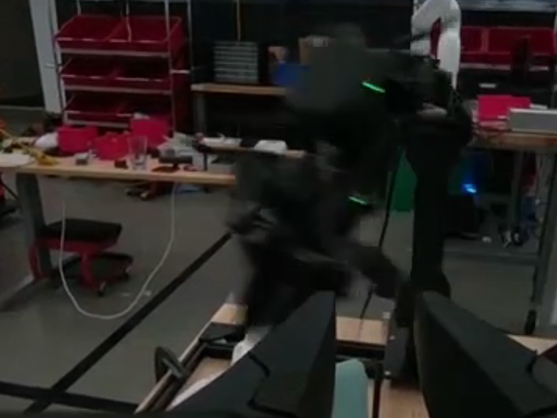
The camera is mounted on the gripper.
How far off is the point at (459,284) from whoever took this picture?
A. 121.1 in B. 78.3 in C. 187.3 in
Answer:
A
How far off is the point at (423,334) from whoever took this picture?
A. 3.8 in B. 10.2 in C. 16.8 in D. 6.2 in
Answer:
A
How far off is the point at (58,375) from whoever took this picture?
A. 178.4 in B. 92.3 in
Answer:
B
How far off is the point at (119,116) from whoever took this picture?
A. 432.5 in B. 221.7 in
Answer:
B
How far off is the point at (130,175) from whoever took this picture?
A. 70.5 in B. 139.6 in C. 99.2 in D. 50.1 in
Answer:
C
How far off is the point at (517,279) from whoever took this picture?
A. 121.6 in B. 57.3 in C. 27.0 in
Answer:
A
